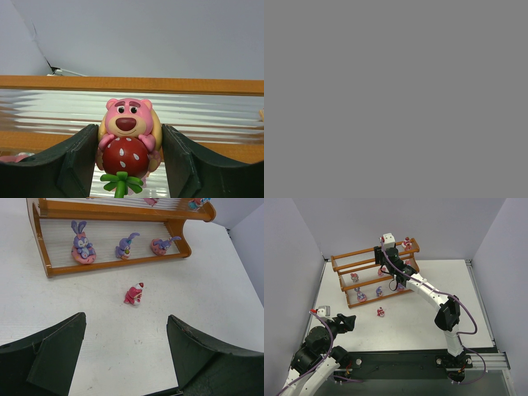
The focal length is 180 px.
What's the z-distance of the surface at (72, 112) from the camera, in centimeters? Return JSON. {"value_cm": 21.3}
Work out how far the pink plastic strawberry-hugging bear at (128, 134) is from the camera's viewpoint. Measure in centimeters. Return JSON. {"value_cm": 12.0}
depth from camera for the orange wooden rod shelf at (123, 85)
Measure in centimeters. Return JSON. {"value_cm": 21.5}
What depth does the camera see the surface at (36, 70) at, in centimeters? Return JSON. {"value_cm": 63.5}
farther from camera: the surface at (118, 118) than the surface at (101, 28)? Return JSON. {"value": false}
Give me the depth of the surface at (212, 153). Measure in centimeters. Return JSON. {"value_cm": 8.3}
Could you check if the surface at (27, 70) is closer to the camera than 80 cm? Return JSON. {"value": true}
